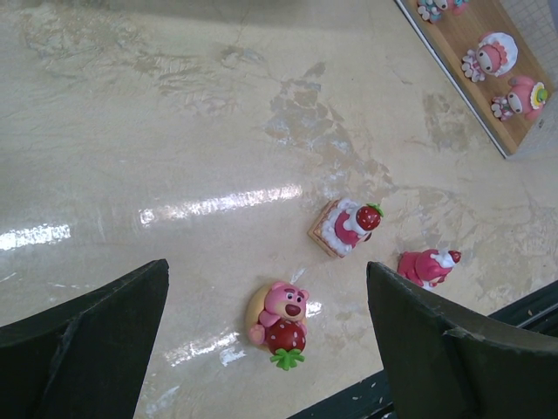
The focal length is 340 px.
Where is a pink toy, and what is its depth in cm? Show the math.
Location: (494, 57)
Edges: (480, 39), (498, 76)
Size in the image = sqrt((498 - 480)**2 + (76 - 39)**2) = 41 px
Physical size ~ 5.3 cm
Distance from the camera = focal length * physical size / size in the image = 340 * 5.3 / 41 = 44.0 cm
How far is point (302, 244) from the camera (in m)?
0.335
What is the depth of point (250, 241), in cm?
31.5
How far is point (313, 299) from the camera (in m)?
0.331
